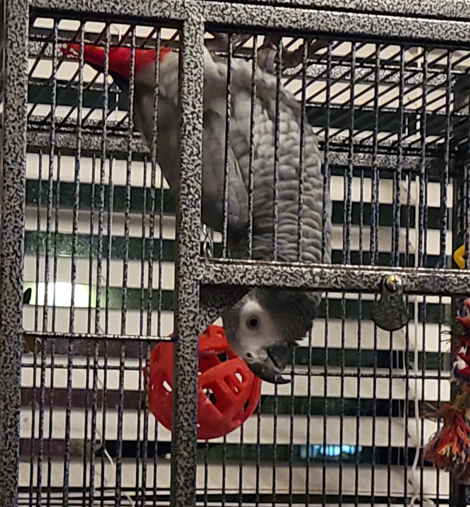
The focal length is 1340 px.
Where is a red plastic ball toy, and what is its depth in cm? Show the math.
Pixel: (213, 386)
Opposite edges: (150, 370), (258, 400)
Apparent size = sqrt((258 - 150)^2 + (400 - 370)^2) = 112 px
Physical size: about 9.9 cm
Depth = focal length * physical size / apparent size = 1340 * 9.9 / 112 = 118.4 cm
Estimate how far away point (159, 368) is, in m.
1.141
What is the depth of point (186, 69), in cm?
89.3
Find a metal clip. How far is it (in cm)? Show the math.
Pixel: (391, 306)
Opposite edges: (389, 330), (393, 274)
Apparent size = sqrt((393 - 389)^2 + (330 - 274)^2) = 56 px
Physical size: about 3.8 cm
Depth = focal length * physical size / apparent size = 1340 * 3.8 / 56 = 90.9 cm
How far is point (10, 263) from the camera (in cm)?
86.7
